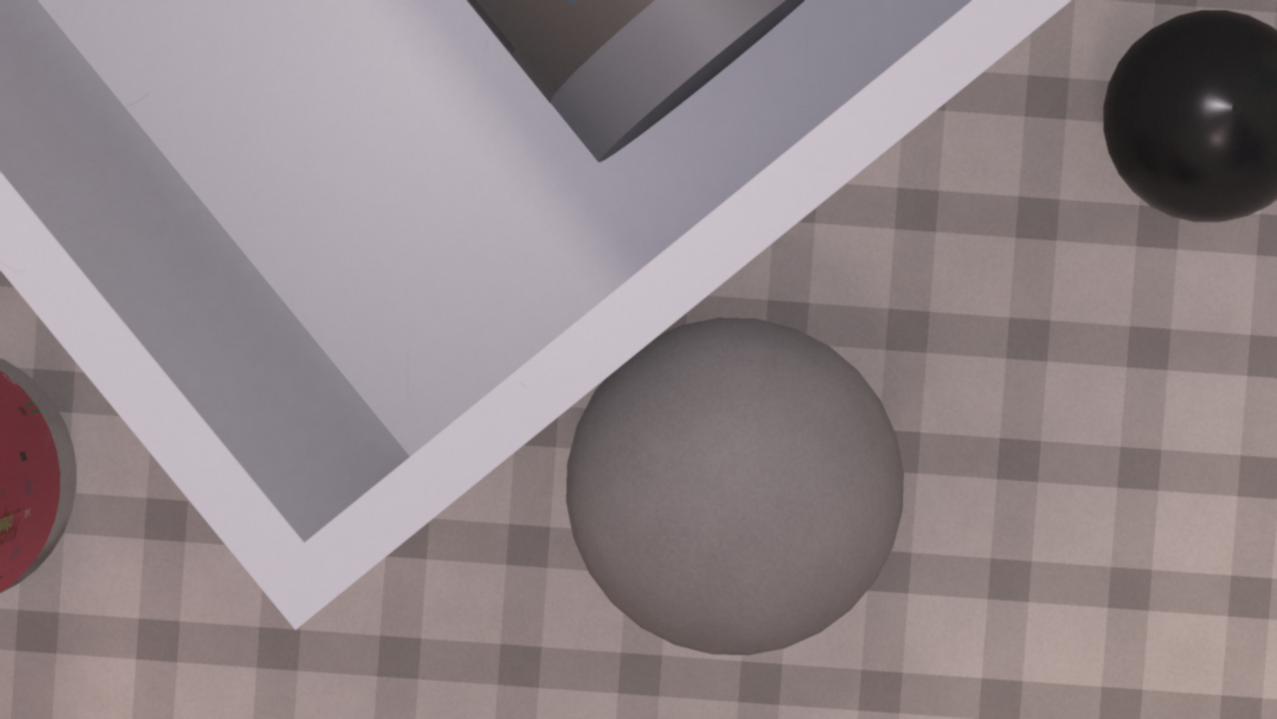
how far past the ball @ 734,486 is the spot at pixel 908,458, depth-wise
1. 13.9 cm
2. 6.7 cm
2
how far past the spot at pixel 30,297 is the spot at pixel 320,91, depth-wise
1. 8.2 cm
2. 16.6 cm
2
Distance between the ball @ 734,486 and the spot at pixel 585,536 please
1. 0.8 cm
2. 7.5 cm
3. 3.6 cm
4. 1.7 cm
3
